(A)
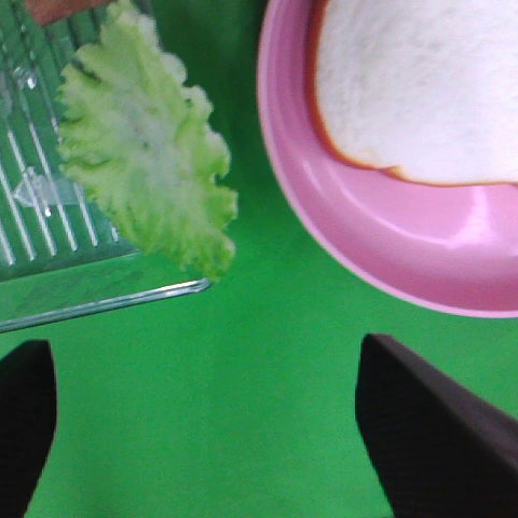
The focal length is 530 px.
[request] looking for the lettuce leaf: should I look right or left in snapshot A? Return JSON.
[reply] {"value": "left"}
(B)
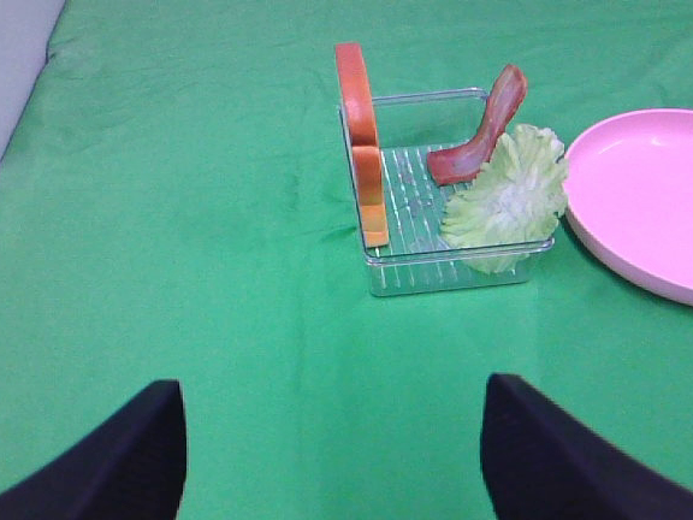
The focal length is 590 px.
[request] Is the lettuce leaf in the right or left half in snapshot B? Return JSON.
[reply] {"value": "right"}
